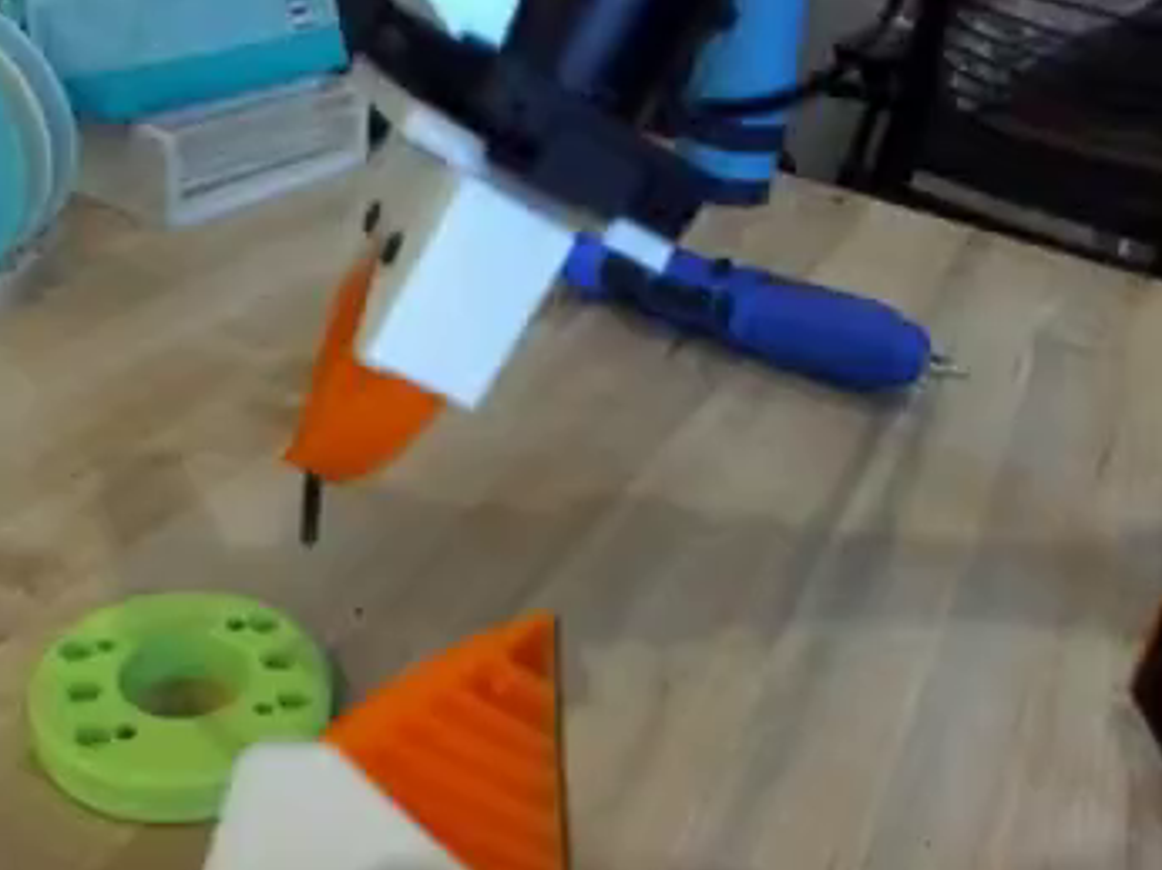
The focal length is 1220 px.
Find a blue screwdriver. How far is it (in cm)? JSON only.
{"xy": [824, 334], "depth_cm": 64.7}
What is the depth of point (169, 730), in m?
0.362
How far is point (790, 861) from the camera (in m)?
0.385
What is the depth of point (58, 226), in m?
0.684
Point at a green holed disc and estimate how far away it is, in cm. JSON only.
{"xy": [183, 680], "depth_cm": 40.4}
